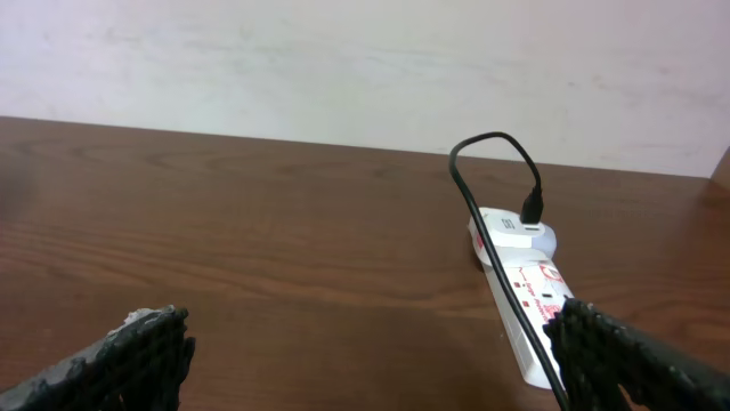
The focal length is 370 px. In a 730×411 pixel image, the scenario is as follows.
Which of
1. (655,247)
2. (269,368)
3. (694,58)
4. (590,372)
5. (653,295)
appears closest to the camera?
(590,372)

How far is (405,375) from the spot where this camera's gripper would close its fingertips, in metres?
0.20

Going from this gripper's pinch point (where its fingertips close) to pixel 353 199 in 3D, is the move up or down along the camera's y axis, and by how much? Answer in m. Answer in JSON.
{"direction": "up", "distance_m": 0.041}

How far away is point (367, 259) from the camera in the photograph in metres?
0.38

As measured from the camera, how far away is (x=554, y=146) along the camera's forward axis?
61.6 cm

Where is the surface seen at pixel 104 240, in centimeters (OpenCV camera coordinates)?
(-26.3, 3.7, 37.5)

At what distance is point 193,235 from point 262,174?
6.07 inches

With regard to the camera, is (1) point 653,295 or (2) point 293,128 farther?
(2) point 293,128

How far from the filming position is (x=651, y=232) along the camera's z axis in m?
0.46

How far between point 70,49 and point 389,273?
1.975 feet

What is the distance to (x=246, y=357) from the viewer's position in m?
0.27

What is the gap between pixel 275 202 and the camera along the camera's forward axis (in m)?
0.46

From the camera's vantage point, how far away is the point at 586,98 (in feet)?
1.89

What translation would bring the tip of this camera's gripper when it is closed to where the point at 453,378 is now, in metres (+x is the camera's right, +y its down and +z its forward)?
(0.067, 0.092, 0.174)

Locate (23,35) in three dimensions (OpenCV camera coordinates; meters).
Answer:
(-0.514, -0.255, 0.559)

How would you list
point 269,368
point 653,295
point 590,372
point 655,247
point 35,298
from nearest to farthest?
point 590,372
point 269,368
point 35,298
point 653,295
point 655,247

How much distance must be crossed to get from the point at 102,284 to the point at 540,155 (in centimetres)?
63.0

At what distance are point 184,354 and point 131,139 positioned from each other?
1.983ft

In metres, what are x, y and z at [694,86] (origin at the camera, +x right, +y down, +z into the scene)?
(0.505, -0.178, 0.557)

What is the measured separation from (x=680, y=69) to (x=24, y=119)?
41.63 inches

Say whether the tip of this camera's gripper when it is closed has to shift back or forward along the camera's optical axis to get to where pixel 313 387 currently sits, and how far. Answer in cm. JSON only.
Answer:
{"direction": "forward", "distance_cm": 16.1}

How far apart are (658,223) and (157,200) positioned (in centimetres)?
63.2

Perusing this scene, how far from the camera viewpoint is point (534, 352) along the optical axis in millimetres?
269

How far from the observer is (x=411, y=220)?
44.2cm

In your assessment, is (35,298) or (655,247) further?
(655,247)

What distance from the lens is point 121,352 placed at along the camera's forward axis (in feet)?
0.24

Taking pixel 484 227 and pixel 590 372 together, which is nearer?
pixel 590 372
